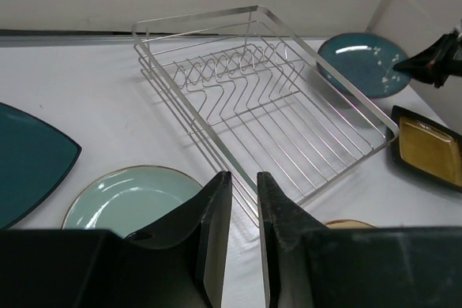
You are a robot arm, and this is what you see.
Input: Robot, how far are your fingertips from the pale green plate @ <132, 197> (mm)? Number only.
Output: 335
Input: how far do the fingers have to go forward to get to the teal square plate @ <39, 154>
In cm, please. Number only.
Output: 17.1
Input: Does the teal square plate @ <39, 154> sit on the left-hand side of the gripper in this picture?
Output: yes
